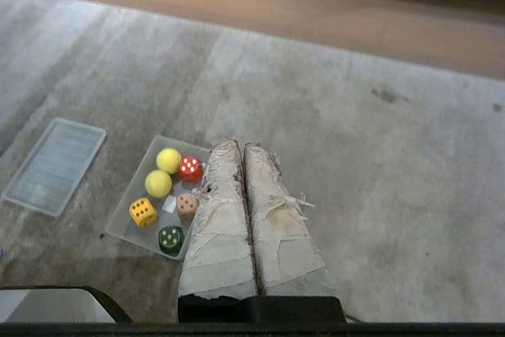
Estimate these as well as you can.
1. Should someone behind the camera, looking the same way, grab the green die at pixel x=171, y=236 with their left or right hand to avoid reaching across their body?
left
2. If a loop walks image rows from top to bottom, which of the green die at pixel x=171, y=236 or the tennis ball does it hit first?
the tennis ball
